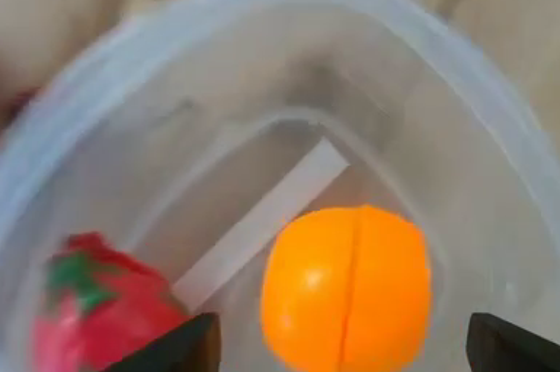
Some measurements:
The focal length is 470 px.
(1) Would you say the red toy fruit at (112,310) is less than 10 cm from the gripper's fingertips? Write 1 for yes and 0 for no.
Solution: 1
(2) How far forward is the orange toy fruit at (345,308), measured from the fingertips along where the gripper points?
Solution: 0.4 in
